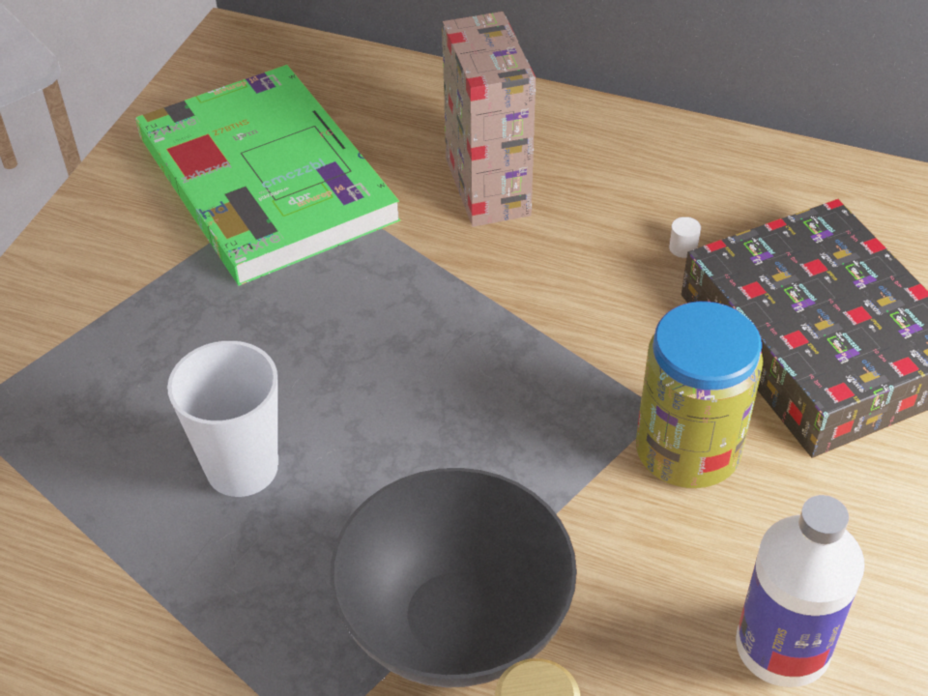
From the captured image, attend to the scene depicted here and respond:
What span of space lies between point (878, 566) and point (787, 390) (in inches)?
6.31

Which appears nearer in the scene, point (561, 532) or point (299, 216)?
point (561, 532)

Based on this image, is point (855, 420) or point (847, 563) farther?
point (855, 420)

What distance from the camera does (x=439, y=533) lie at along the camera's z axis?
1.055 metres

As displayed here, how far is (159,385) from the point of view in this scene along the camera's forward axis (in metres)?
1.185

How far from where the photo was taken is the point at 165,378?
1190mm

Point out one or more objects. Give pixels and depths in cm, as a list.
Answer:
- book (266, 173): 132.9 cm
- box (824, 322): 114.7 cm

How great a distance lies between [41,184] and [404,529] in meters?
1.907

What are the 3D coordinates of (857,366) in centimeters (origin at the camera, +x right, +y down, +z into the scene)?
(32.1, 1.5, 111.3)

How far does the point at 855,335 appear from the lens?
113.6 centimetres

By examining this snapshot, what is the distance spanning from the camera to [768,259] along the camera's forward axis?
1197mm

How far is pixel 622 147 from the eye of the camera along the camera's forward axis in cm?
138.8

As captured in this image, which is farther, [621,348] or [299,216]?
[299,216]

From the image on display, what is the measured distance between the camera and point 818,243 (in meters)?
1.210

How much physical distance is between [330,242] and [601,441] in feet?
1.107

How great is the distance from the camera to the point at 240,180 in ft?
4.341

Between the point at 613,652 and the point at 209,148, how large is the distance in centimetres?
65.7

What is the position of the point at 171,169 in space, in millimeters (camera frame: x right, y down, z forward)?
(-286, -174, 1335)
